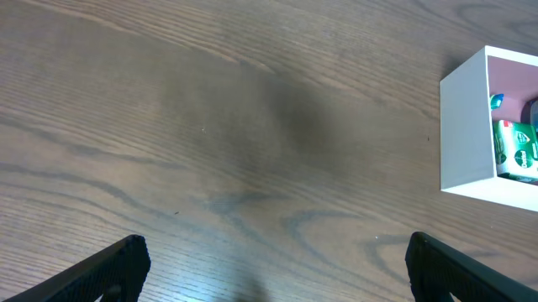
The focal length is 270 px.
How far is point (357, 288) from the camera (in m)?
0.34
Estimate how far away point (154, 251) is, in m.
0.33
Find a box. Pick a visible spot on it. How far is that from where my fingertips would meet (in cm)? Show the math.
Where the fingertips would meet: at (269, 248), depth ~ 9.5 cm
Box: at (499, 70), depth ~ 40.8 cm
Ahead = object depth - fingertip depth = 40.8 - 9.5 = 31.3 cm
Right of the fingertips ~ 34.5 cm
Down from the fingertips ~ -15.6 cm
Total distance = sqrt(ahead**2 + right**2 + down**2) = sqrt(31.3**2 + 34.5**2 + (-15.6)**2) = 49.1 cm
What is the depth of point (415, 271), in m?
0.09
